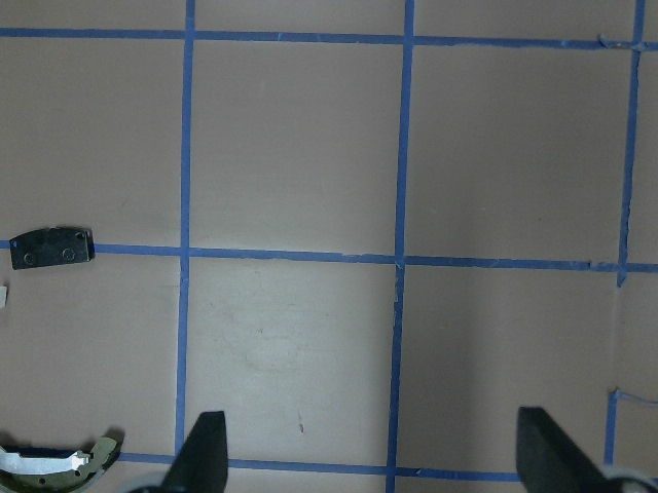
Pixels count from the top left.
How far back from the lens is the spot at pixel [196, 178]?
Around 0.530 meters.
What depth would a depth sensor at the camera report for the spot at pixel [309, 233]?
Roughly 0.529 meters.
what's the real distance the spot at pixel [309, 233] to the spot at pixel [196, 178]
The distance is about 0.141 meters.
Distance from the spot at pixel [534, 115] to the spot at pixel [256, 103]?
About 0.303 meters apart.
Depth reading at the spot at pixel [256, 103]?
Approximately 0.525 meters.
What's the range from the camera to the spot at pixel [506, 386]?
Around 0.529 meters.
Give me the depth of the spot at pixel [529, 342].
0.526 meters, roughly.
